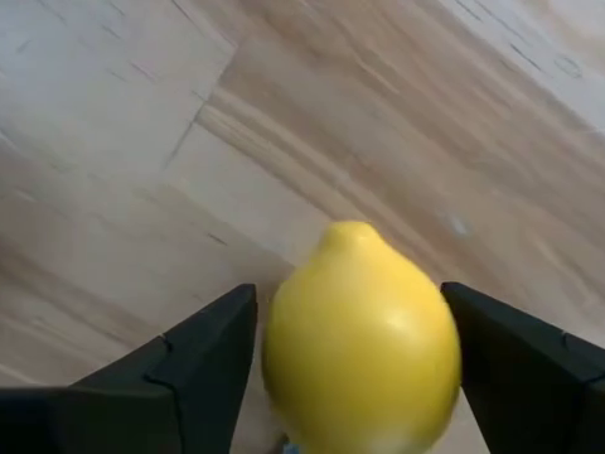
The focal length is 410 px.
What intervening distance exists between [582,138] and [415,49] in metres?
0.052

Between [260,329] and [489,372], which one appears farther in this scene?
[260,329]

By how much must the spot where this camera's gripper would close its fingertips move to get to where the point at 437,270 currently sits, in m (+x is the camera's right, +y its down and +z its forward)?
(0.023, -0.007, 0.004)

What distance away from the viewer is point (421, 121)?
106 mm

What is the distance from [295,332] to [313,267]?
0.014 m

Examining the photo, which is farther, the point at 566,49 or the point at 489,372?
the point at 566,49

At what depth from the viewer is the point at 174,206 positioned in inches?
4.21

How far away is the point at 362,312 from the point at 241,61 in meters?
0.068

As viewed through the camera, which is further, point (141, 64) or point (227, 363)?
point (141, 64)

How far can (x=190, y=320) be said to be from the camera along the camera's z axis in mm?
82

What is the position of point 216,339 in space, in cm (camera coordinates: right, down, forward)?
(-1.5, 2.0, 7.4)

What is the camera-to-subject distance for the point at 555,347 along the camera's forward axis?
6.7cm

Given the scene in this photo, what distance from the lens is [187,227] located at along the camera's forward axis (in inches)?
4.25

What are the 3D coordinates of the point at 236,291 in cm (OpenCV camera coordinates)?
(-1.6, 1.6, 9.9)

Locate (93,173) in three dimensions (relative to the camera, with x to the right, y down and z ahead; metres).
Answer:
(-0.053, -0.014, 0.105)

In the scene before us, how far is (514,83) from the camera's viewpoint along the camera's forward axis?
10.5 cm

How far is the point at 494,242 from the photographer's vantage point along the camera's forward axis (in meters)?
0.112

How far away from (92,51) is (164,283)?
0.060 meters

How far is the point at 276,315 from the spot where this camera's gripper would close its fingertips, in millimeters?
29

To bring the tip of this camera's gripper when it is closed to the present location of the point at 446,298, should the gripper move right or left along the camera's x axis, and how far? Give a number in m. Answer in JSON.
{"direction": "right", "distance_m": 0.021}

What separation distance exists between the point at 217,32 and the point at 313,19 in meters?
0.024

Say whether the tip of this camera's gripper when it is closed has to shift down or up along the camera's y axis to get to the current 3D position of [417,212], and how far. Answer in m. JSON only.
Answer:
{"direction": "up", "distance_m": 0.023}

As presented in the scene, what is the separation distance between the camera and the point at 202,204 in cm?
10.7

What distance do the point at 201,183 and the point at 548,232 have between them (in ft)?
0.315

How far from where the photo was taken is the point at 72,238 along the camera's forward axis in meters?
0.107
